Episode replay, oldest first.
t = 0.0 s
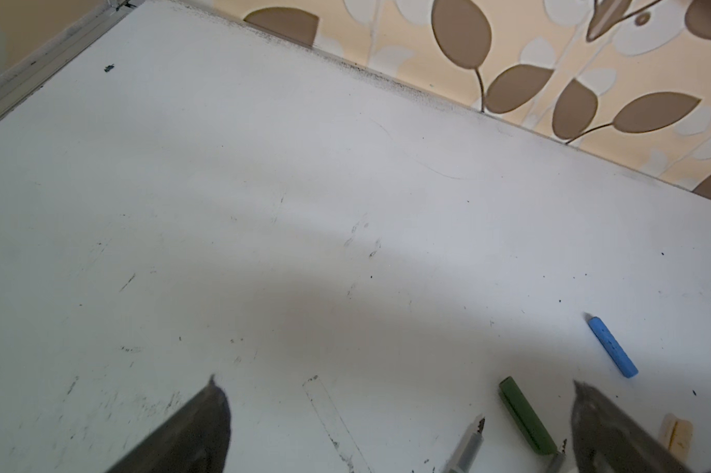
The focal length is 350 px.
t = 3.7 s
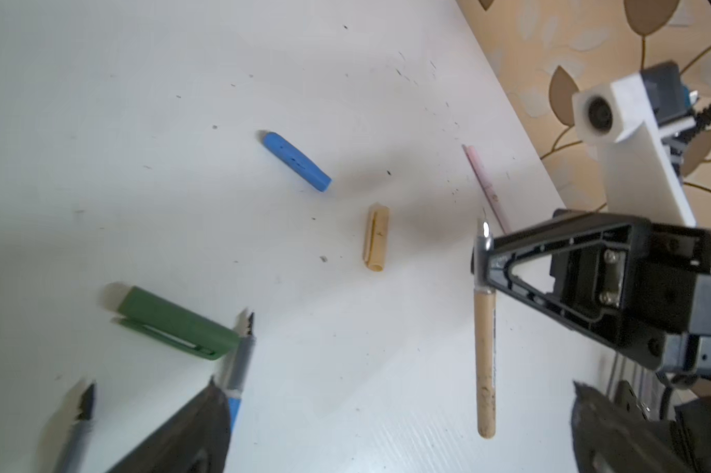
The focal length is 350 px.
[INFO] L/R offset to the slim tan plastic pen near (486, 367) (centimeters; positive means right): +4.6
